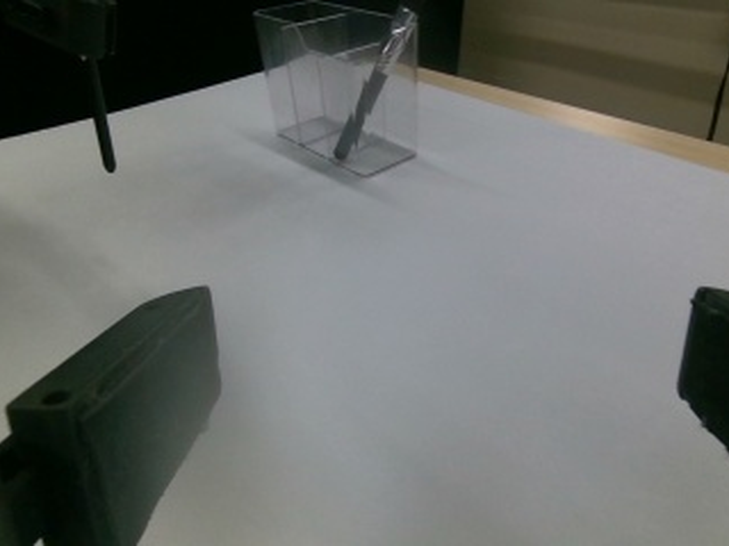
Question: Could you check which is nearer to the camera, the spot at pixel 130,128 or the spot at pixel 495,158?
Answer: The spot at pixel 495,158.

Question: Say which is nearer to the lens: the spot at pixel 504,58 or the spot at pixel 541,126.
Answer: The spot at pixel 541,126.

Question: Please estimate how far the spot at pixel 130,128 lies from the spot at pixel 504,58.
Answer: 142.3 centimetres.

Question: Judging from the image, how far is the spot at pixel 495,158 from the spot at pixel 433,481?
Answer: 27.6 centimetres.

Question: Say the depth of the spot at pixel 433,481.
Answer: 18.3 centimetres.

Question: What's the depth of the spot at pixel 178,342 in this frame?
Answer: 7.8 centimetres.

